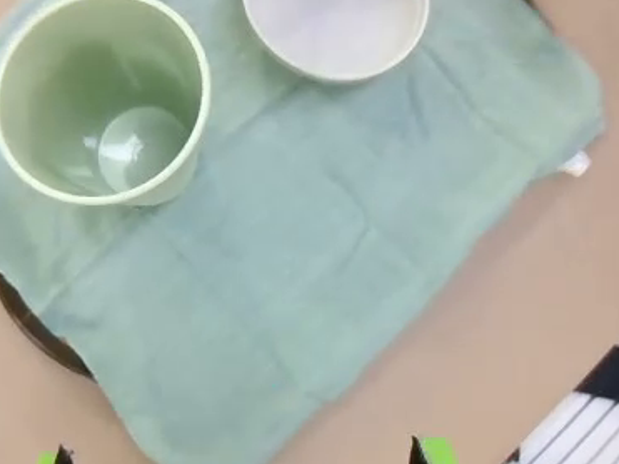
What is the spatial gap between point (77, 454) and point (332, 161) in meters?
0.263

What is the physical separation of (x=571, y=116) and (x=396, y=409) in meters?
0.248

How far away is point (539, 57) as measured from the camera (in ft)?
1.348

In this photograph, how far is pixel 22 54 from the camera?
8.78 inches

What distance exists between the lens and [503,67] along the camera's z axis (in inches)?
16.35

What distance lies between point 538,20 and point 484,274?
0.190m

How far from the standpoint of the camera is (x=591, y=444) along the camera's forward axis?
0.595m

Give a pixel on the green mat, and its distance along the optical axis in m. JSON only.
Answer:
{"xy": [284, 227], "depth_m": 0.389}

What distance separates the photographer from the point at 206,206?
382 millimetres

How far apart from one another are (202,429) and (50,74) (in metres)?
0.235

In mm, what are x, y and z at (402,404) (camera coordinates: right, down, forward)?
(67, 120, 410)

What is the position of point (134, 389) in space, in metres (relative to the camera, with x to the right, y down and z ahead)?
(-0.111, 0.099, 0.362)

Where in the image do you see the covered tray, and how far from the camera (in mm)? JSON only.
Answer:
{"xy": [35, 336], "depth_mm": 333}

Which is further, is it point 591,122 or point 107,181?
point 591,122

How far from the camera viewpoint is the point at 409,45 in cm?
35.3

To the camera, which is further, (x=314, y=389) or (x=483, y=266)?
(x=483, y=266)

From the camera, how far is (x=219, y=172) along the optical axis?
1.262ft

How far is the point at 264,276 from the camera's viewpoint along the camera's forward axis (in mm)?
385

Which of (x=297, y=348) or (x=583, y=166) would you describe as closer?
(x=297, y=348)
